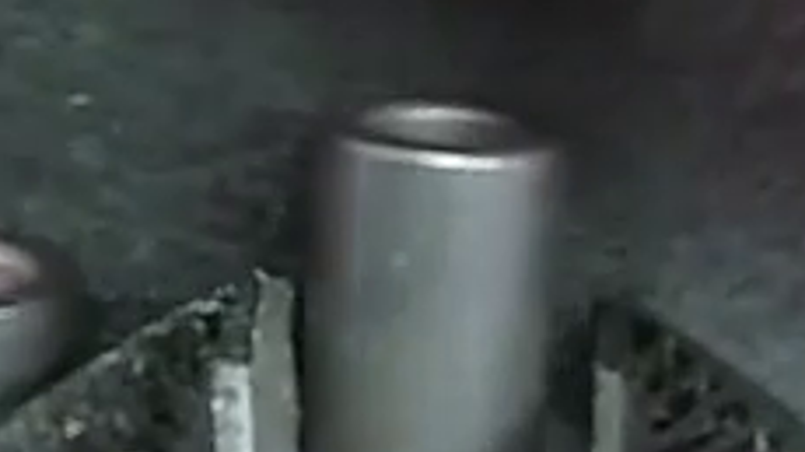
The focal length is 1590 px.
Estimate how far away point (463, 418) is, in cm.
11.5
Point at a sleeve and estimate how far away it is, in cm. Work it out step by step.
Location: (428, 366)
Edge pixels: (303, 358), (544, 377)
Span in pixels = √((544 − 303)² + (377 − 358)²) = 242 px
Actual span ≈ 1.8 cm
Distance = focal length × actual span / span in pixels = 1590 × 1.8 / 242 = 11.8 cm
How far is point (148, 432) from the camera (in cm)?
10.8
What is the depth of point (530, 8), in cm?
12.0
